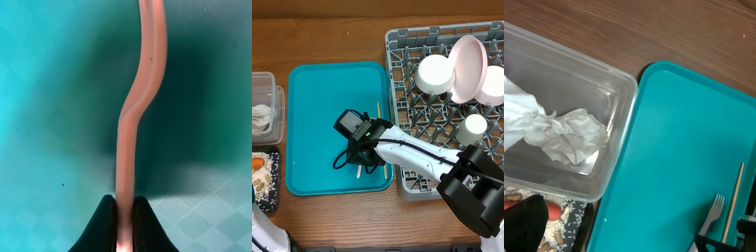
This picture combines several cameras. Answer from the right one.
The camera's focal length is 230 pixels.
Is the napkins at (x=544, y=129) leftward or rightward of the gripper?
Should be left.
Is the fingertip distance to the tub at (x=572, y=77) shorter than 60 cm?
Yes
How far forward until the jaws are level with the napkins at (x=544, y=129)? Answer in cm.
22.6 cm along the approach axis.
